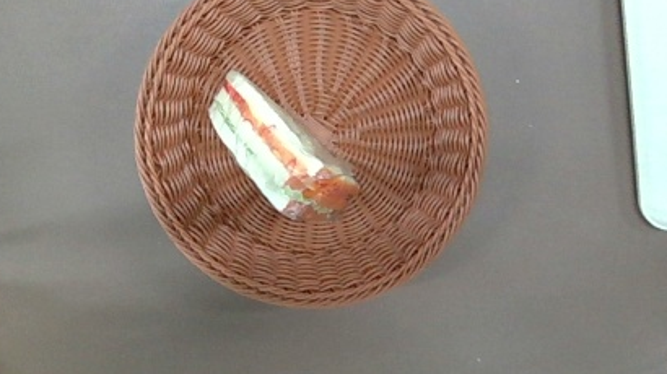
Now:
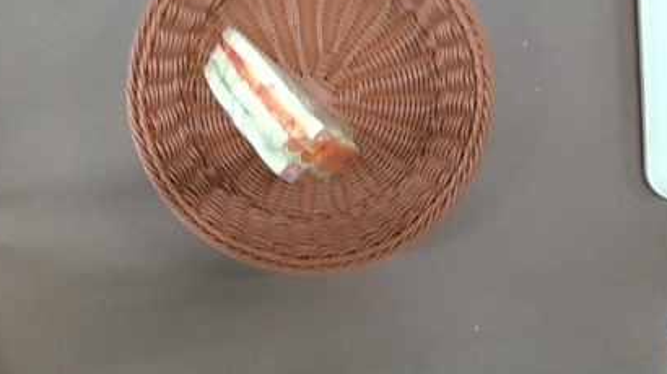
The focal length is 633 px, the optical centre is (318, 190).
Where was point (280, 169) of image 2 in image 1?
[283, 206]
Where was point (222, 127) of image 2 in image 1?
[226, 166]
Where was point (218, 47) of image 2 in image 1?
[222, 90]
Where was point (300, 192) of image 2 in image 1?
[302, 228]
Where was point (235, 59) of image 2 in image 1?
[238, 100]
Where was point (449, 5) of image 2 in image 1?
[443, 46]
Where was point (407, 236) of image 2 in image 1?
[407, 269]
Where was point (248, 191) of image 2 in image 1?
[251, 227]
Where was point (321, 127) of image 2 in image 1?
[321, 165]
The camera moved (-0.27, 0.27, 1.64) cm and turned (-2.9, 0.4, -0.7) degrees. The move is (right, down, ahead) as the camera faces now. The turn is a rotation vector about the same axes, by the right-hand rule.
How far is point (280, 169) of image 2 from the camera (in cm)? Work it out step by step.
Match in image 1: (283, 206)
Lens distortion: small
Corrected for the turn = (283, 206) rotated by (2.9, -0.4, 0.7) degrees = (279, 173)
Parallax in y = 173 - 169 = 4 px, too small to triangulate
Estimated depth ≈ 43.8 cm
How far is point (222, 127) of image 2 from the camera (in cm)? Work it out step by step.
Match in image 1: (226, 166)
Lens distortion: small
Corrected for the turn = (226, 166) rotated by (2.9, -0.4, 0.7) degrees = (222, 133)
Parallax in y = 133 - 127 = 6 px, too small to triangulate
Estimated depth ≈ 55.4 cm
